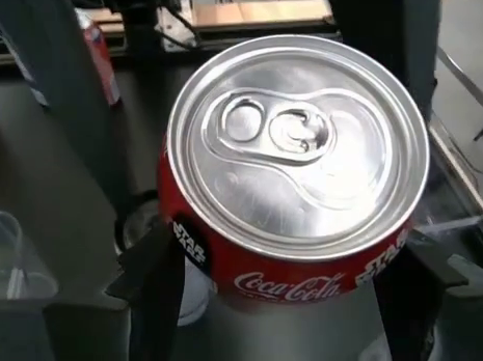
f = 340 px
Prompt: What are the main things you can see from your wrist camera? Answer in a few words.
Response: Coca-Cola can, black gripper fingers, another can behind, clear plastic cup, dark surface

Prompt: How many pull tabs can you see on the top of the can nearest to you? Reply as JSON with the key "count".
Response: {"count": 1}

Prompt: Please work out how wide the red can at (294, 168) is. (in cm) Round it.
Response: 6 centimeters

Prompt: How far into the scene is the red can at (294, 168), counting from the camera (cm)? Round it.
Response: 7 centimeters

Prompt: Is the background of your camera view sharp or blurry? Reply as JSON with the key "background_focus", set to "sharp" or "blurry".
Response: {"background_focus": "blurry"}

